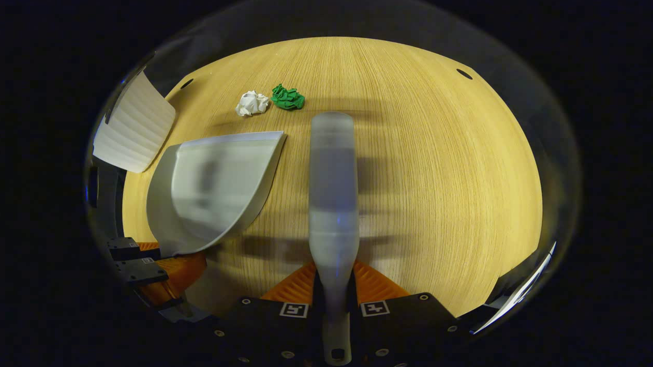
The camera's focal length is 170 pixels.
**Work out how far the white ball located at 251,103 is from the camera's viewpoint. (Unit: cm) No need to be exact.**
17

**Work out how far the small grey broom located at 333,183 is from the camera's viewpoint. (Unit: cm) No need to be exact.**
11

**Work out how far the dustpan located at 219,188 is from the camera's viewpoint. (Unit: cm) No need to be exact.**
16

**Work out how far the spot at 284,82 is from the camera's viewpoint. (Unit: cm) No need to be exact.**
20

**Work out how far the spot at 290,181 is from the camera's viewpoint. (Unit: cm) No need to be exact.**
16

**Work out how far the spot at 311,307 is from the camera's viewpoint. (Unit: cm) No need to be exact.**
7

